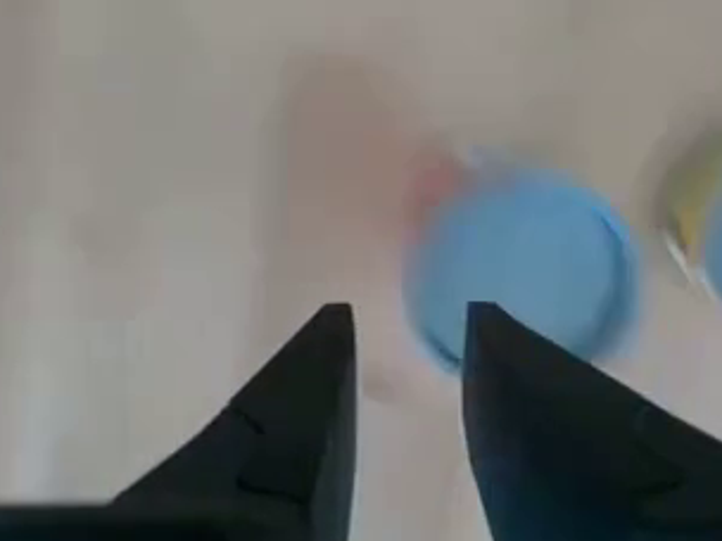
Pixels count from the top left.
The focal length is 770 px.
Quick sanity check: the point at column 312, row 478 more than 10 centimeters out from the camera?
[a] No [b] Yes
[a]
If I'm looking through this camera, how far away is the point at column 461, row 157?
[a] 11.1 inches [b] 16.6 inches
[a]
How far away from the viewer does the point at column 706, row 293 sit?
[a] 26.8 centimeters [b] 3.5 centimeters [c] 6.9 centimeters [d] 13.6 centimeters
[a]
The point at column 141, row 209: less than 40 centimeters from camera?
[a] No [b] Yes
[b]
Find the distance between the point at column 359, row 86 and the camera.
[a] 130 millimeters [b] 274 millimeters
[b]
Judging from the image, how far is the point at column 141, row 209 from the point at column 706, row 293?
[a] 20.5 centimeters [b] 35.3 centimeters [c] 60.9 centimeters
[a]
